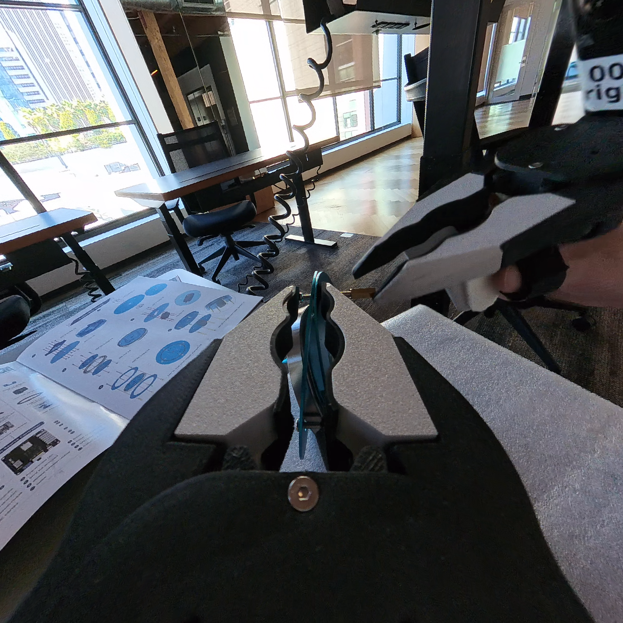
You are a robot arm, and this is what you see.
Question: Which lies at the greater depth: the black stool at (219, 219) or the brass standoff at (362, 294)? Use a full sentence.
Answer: Seen from the camera, of the black stool at (219, 219) and the brass standoff at (362, 294) the further one is the black stool.

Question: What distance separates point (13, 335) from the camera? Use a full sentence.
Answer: The distance between the lens and point (13, 335) is 112.6 cm.

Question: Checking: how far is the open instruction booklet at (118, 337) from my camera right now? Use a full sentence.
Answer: In this image, the depth of the open instruction booklet at (118, 337) is roughly 35.5 cm.

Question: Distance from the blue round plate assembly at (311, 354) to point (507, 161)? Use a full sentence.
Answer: Measured in 3D, the distance from point (507, 161) to the blue round plate assembly at (311, 354) is 16.4 cm.

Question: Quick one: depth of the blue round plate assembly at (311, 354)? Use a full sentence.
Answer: The blue round plate assembly at (311, 354) has a depth from the camera of 13.4 cm.

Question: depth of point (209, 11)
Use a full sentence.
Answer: Relative to the camera, point (209, 11) sits at a depth of 239.8 cm.

